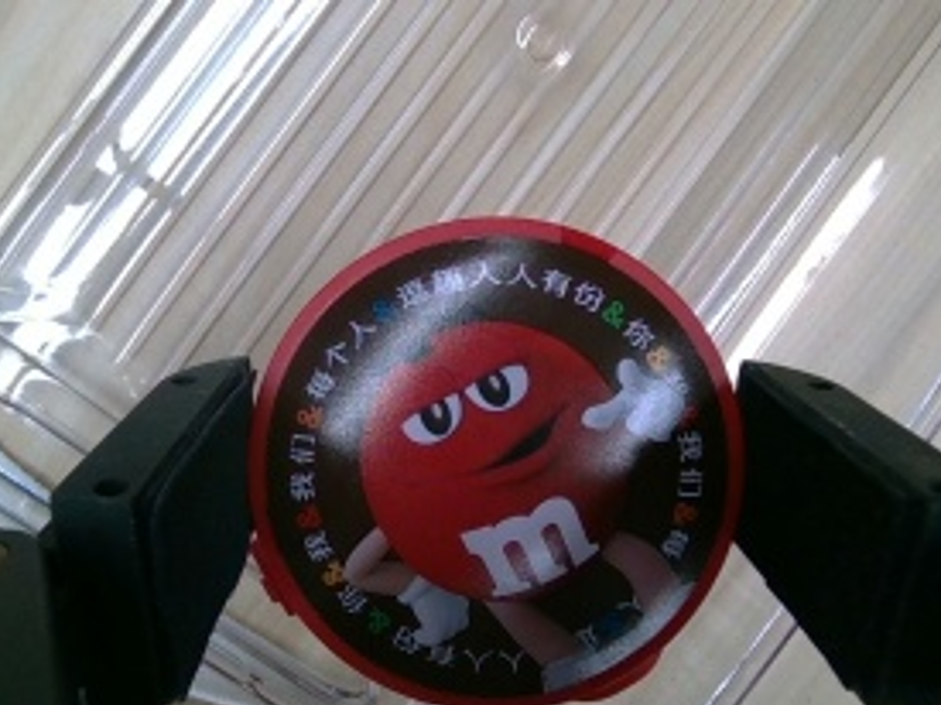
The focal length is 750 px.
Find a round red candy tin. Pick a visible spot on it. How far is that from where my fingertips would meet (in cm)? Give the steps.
Where the fingertips would meet: pixel (511, 424), depth ~ 11.2 cm
Round red candy tin: pixel (497, 443), depth ~ 8.5 cm
Ahead = object depth - fingertip depth = 8.5 - 11.2 = -2.7 cm
Right of the fingertips ~ -0.4 cm
Down from the fingertips ~ 0.2 cm
Distance = sqrt(ahead**2 + right**2 + down**2) = sqrt((-2.7)**2 + (-0.4)**2 + 0.2**2) = 2.7 cm
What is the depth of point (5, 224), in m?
0.17
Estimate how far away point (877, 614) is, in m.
0.07
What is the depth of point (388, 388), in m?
0.09
